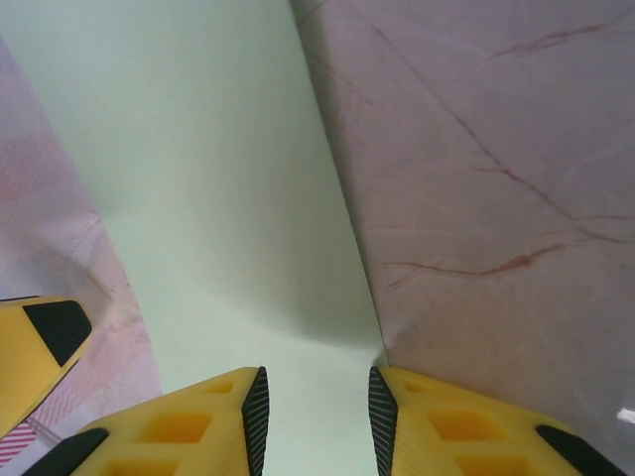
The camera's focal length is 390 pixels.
Operator: Relative to where the hand is now, is the paper seen at (180, 103) left or right?
Robot: left
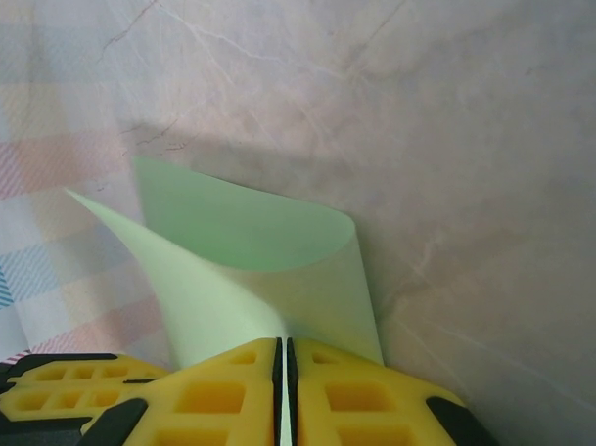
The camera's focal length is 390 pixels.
Operator: Relative to where the hand is now, is the paper seen at (245, 264) left or right?
Robot: left
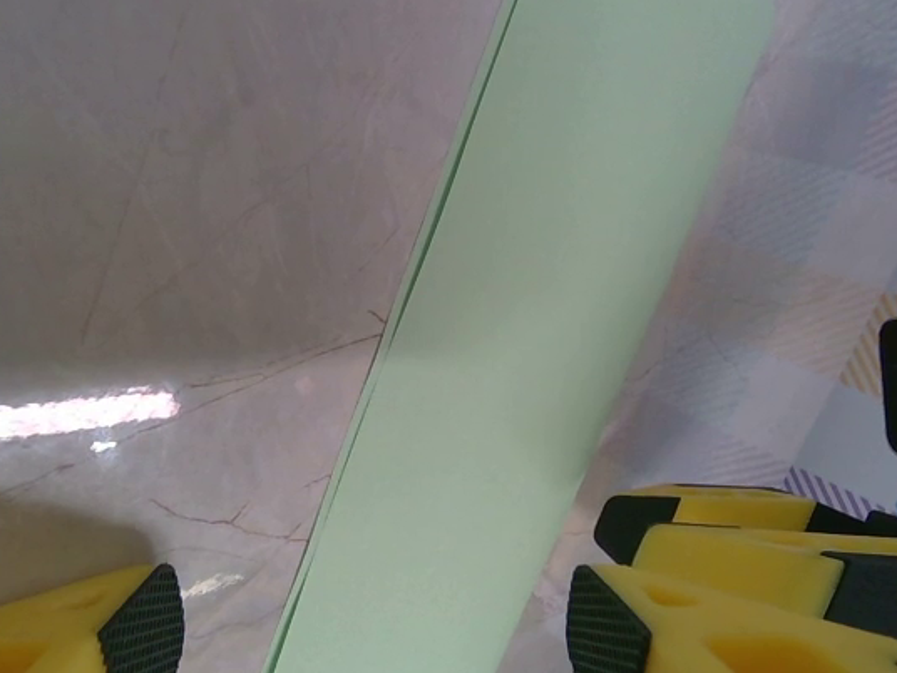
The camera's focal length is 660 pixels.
Operator: Relative to where the hand is now, is the paper seen at (583, 164) left or right?
Robot: right
